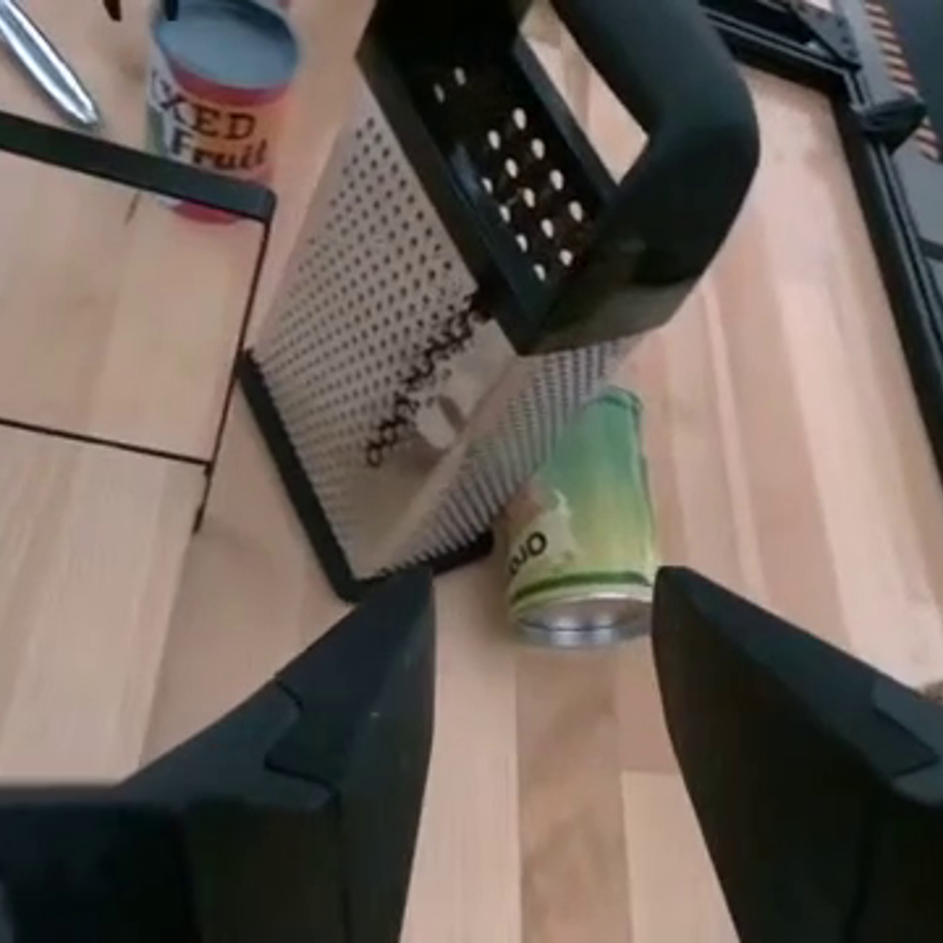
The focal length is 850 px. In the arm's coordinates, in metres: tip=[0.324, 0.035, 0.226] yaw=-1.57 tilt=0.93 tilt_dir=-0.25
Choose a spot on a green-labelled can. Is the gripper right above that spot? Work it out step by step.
Green-labelled can: pixel (580, 527)
Where the gripper would land: (285, 838)
Gap right in the image ≈ 0.093 m
Gap up in the image ≈ 0.111 m
Image right, in the arm's axes = (cos(yaw), sin(yaw)) = (cos(-1.57), sin(-1.57)) = (0.001, -1.000)
Image up, in the arm's axes = (-sin(yaw), cos(yaw)) = (1.000, 0.001)
Move = gap right × image right + gap up × image up = 0.093 × (0.001, -1.000) + 0.111 × (1.000, 0.001) = (0.111, -0.093) m
Target = tip + move = (0.324, 0.035) + (0.111, -0.093) = (0.435, -0.058) m
Length of the move = √(0.111² + (-0.093)²) = 0.145 m
Lined up (within 0.02 m)? 0.145 ≥ 0.02, so no
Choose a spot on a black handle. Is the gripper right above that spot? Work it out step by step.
Black handle: pixel (679, 137)
Where the gripper would land: (285, 838)
Gap right in the image ≈ 0.036 m
Gap up in the image ≈ 0.114 m
Image right, in the arm's axes = (cos(yaw), sin(yaw)) = (cos(-1.57), sin(-1.57)) = (0.001, -1.000)
Image up, in the arm's axes = (-sin(yaw), cos(yaw)) = (1.000, 0.001)
Move = gap right × image right + gap up × image up = 0.036 × (0.001, -1.000) + 0.114 × (1.000, 0.001) = (0.114, -0.036) m
Target = tip + move = (0.324, 0.035) + (0.114, -0.036) = (0.438, -0.001) m
Length of the move = √(0.114² + (-0.036)²) = 0.120 m
Lined up (within 0.02 m)? 0.120 ≥ 0.02, so no
